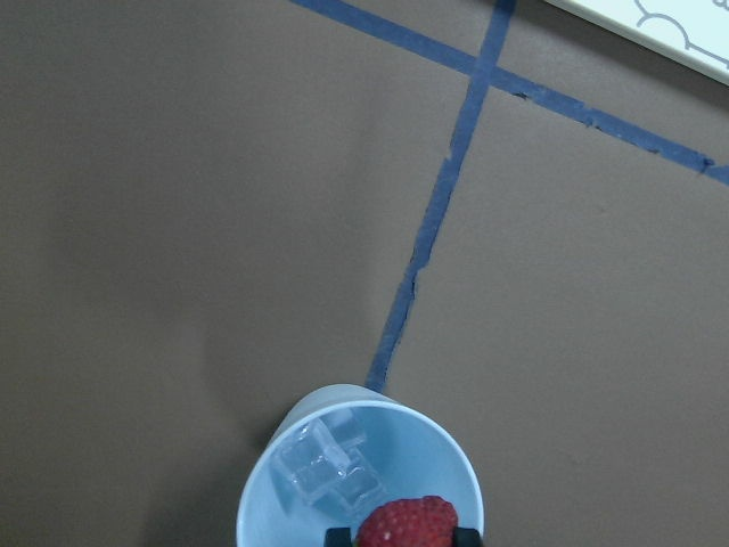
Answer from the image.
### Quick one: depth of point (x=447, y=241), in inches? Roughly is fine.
10 inches

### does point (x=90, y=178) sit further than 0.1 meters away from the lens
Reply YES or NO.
YES

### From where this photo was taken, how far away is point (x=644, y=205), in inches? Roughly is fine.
11 inches

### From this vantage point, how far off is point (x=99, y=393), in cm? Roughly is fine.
23 centimeters

